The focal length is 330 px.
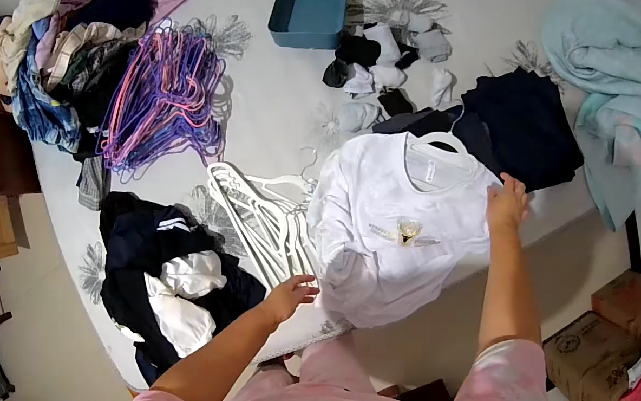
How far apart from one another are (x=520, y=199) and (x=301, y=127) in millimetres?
539

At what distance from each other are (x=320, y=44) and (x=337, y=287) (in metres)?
0.607

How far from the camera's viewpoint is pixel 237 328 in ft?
1.475

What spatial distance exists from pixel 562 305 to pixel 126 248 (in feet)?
5.623

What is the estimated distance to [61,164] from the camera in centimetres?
85.0

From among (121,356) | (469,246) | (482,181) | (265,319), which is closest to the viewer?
(265,319)

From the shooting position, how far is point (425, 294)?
0.786 metres

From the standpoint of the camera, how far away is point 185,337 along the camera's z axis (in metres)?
0.723

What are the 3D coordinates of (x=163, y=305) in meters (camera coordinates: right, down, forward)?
(-0.367, 0.235, 0.683)

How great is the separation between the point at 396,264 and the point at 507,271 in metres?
0.360

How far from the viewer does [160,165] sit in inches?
33.41

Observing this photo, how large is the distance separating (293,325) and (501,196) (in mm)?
587

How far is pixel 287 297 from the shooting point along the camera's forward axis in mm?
545

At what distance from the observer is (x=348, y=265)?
790mm

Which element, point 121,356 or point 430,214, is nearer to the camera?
point 430,214

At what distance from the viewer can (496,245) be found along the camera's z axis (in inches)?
19.80

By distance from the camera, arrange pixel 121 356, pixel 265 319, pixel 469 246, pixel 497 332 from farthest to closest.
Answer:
pixel 121 356, pixel 469 246, pixel 265 319, pixel 497 332

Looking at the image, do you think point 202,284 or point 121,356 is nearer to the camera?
point 202,284

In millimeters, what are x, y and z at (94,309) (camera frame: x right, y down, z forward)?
(-765, 341, 885)

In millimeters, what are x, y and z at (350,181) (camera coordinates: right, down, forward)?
(71, -47, 790)

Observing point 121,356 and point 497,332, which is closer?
point 497,332

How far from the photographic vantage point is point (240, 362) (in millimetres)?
420

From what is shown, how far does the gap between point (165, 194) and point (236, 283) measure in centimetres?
31.5
